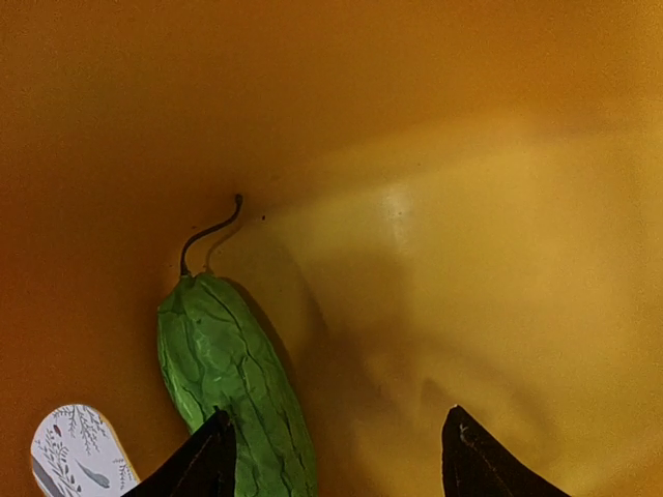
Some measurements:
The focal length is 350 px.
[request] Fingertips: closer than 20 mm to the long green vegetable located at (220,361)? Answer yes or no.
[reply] no
